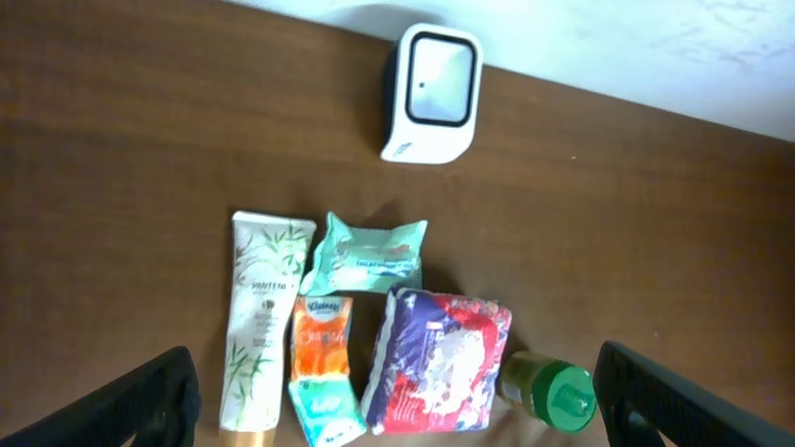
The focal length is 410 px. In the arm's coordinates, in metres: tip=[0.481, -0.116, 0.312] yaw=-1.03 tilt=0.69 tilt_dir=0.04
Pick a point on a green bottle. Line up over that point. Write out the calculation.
Green bottle: at (544, 385)
Going straight down, the gripper lands at: (279, 300)
Error right in the picture ≈ 0.254 m
Error up in the picture ≈ -0.084 m
Picture right, in the arm's axes = (cos(yaw), sin(yaw)) = (cos(-1.03), sin(-1.03)) = (0.515, -0.857)
Picture up, in the arm's axes = (-sin(yaw), cos(yaw)) = (0.857, 0.515)
Move = error right * picture right + error up * picture up = 0.254 * (0.515, -0.857) + (-0.084) * (0.857, 0.515) = (0.059, -0.261) m
Goal = tip + move = (0.481, -0.116) + (0.059, -0.261) = (0.540, -0.377) m
Length of the move = sqrt(0.059^2 + (-0.261)^2) = 0.268 m
Lined up before the move (within 0.02 m)? 0.268 >= 0.02, so no
